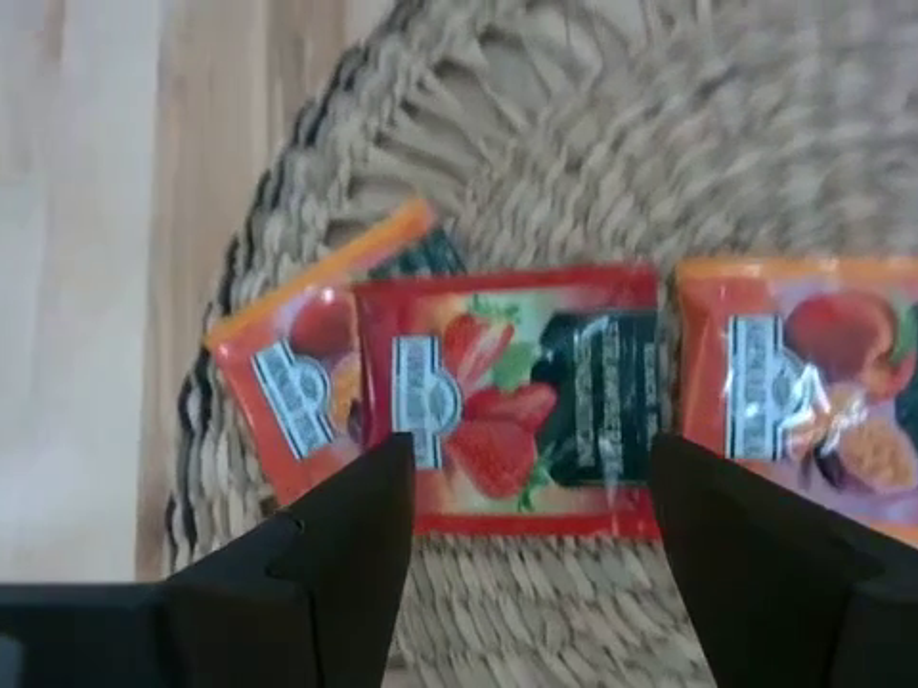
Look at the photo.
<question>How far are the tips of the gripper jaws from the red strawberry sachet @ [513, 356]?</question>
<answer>About 4.4 cm</answer>
